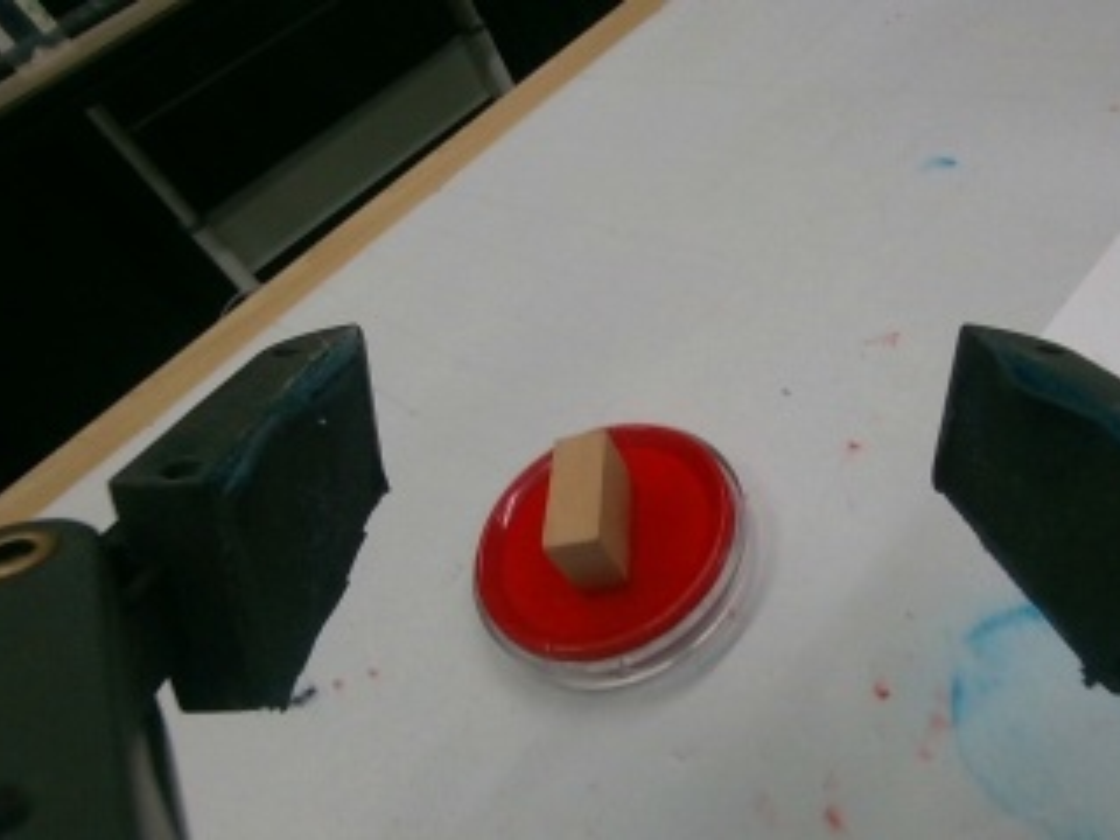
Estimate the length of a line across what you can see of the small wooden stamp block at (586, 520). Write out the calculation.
Actual size ≈ 4.1 cm
Edge pixels: (586, 432), (586, 589)
Size in the image = 589 - 432 = 157 px
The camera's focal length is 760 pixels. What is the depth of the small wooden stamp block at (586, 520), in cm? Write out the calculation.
Depth = focal length · actual size / size in the image = 760 · 4.1 / 157 = 19.8 cm
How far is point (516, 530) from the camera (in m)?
0.224
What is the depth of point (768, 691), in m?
0.180
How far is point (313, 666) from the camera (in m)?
0.235
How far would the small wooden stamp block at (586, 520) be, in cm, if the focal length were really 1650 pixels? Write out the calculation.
Depth = focal length · actual size / size in the image = 1650 · 4.1 / 157 = 43.1 cm
